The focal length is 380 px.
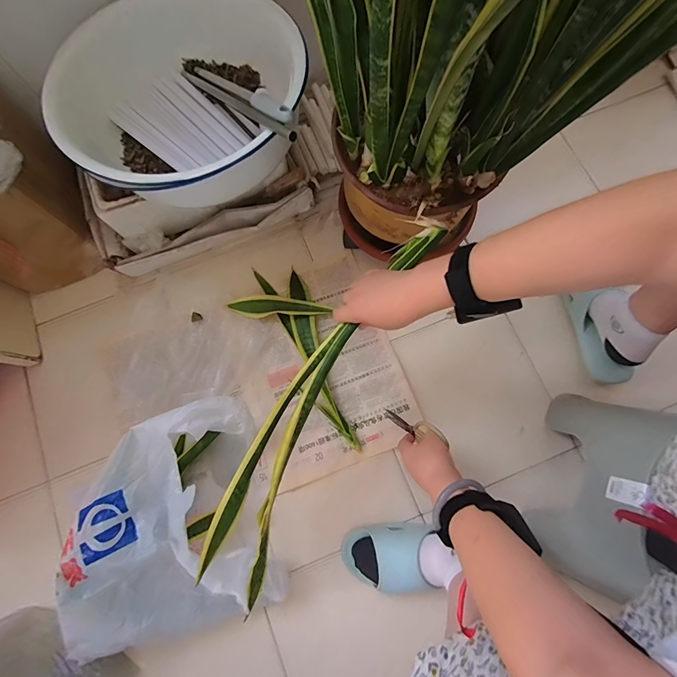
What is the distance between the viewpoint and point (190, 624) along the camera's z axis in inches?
22.79

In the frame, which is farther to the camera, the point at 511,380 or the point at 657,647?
the point at 511,380

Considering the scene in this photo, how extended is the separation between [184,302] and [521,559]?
681mm

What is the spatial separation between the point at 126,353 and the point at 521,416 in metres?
0.76

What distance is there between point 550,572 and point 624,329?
17.83 inches

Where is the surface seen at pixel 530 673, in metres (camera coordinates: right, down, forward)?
(0.131, 0.228, 0.257)

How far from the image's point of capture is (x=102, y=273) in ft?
2.53

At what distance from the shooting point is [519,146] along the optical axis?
17.64 inches

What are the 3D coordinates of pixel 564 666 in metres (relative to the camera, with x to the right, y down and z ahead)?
(0.148, 0.216, 0.248)

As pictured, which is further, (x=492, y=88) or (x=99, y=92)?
(x=99, y=92)

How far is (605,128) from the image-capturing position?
3.235 feet

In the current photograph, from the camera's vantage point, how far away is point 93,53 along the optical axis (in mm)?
579

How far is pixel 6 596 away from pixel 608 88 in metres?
1.06

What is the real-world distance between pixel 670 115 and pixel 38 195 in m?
1.33

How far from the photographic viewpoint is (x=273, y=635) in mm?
619

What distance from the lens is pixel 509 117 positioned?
1.341 ft

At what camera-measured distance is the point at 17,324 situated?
716 mm

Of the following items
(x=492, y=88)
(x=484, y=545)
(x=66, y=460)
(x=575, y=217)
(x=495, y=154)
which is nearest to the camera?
(x=575, y=217)

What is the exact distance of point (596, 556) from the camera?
1.606 ft

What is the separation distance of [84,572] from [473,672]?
52.9cm

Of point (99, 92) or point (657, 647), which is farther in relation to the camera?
point (99, 92)

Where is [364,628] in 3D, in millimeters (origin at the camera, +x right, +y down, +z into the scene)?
(43, 476, 619)

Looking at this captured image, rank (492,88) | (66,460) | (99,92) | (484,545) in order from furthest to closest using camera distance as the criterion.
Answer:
1. (66,460)
2. (99,92)
3. (492,88)
4. (484,545)
